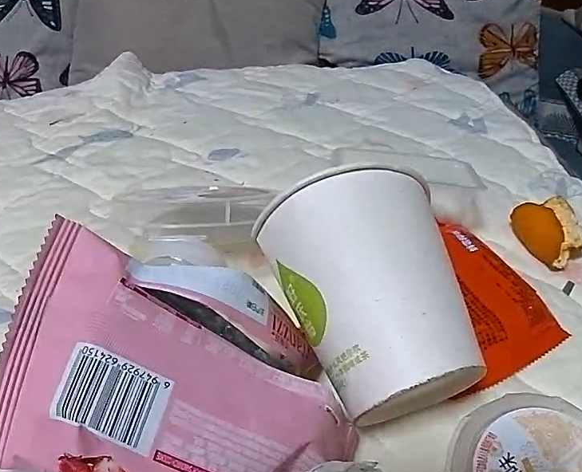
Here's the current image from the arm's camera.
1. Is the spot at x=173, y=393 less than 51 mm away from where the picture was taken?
no
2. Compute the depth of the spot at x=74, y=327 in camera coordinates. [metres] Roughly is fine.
about 0.13 m
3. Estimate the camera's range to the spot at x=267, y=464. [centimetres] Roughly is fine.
about 13 cm
